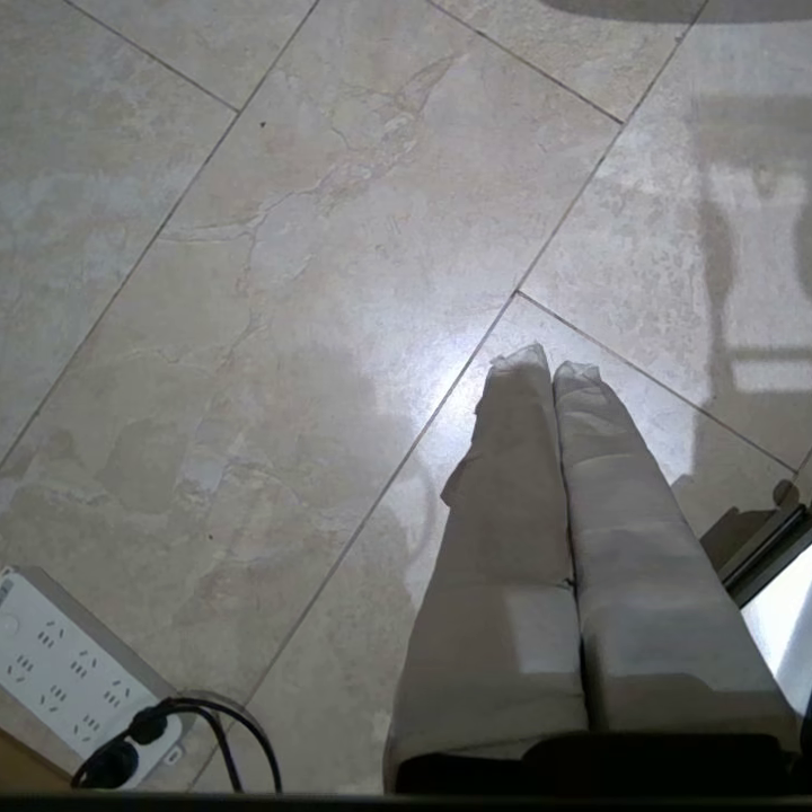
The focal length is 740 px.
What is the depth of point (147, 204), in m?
0.733
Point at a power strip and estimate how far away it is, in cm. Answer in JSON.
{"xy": [34, 638], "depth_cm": 68.5}
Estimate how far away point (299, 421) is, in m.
0.721
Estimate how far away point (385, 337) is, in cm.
72.7
